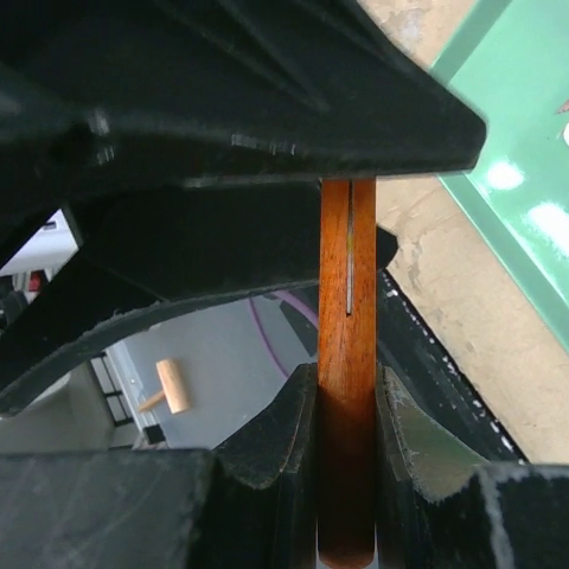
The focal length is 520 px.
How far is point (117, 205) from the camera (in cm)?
14.6
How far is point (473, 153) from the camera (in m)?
0.11
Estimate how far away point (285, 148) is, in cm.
9.3
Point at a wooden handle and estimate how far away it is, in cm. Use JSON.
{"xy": [347, 314], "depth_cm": 12.5}
